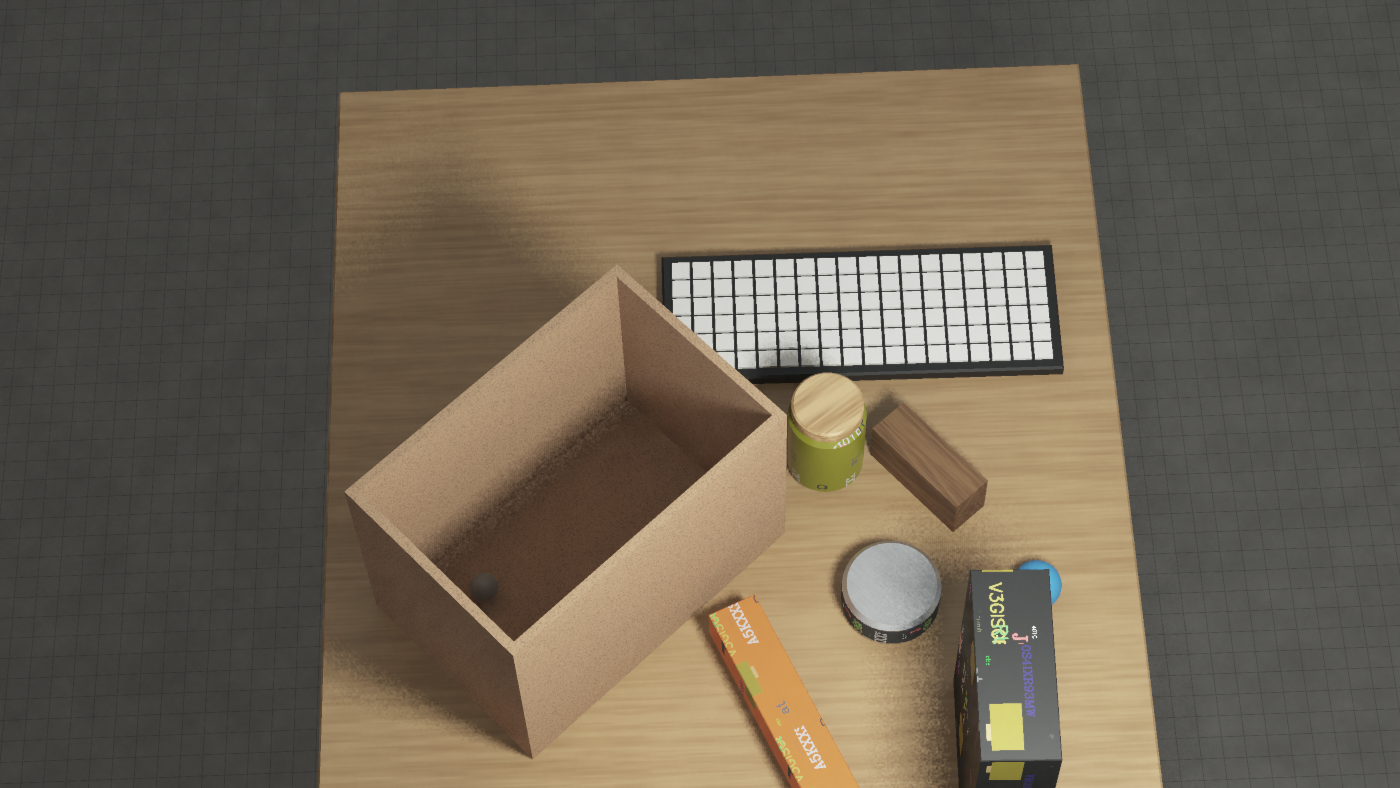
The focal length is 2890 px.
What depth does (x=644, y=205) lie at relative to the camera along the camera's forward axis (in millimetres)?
2694

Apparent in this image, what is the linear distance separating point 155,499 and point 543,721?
4.301 ft

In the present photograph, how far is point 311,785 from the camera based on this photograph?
133.64 inches

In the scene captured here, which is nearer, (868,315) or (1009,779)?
(1009,779)

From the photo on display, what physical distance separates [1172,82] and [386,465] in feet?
5.969

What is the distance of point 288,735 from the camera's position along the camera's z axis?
3425 millimetres

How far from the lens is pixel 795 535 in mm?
2529

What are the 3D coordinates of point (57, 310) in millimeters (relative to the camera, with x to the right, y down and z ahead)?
(-823, -107, 3708)

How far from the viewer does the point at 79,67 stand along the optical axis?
388.8 centimetres

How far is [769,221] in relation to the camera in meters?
2.683

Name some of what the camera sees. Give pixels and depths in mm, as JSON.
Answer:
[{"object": "block", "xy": [928, 467], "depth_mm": 2504}, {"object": "keyboard", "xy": [873, 312], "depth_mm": 2615}]

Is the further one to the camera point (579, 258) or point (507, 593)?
point (579, 258)

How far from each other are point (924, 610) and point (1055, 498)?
0.176 meters

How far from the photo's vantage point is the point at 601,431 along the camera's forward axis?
2578 millimetres

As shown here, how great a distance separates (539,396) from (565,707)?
263 mm

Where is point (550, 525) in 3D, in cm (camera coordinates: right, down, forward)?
(-13.1, 11.5, 253.5)

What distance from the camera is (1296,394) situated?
11.868 ft

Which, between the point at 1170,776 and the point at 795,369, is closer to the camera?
the point at 795,369
